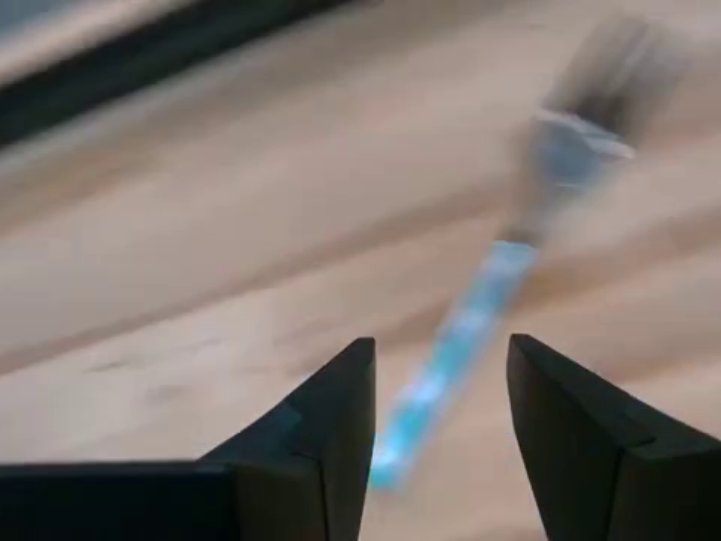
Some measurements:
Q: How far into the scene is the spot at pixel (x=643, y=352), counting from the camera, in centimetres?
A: 19.6 cm
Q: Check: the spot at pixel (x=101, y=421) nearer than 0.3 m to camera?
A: yes
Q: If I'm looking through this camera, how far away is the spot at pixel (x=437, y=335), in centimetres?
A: 21.0 cm
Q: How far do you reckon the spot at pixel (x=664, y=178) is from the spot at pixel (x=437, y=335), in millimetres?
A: 112 mm
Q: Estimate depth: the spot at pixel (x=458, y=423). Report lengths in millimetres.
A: 214 mm
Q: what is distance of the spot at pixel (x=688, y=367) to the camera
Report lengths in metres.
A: 0.193 m
